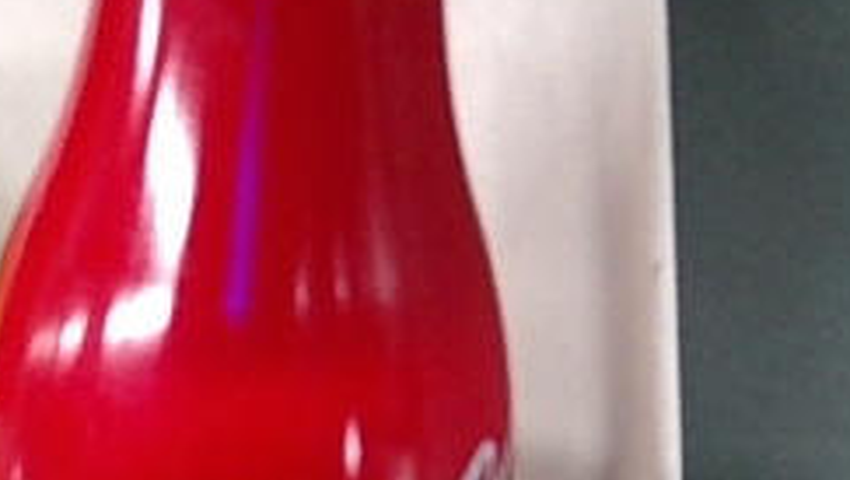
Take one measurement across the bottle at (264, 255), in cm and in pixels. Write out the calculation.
Actual size ≈ 3.9 cm
Endpoints: (5, 255), (484, 255)
Size in the image = 484 - 5 = 479 px
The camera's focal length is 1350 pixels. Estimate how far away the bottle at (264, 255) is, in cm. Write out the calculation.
Distance from the camera = focal length * actual size / size in the image = 1350 * 3.9 / 479 = 11.0 cm
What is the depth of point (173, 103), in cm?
9.9
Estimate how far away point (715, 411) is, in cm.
18.5
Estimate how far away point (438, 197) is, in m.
0.106
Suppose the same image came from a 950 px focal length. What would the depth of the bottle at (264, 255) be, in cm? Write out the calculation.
Distance from the camera = focal length * actual size / size in the image = 950 * 3.9 / 479 = 7.7 cm
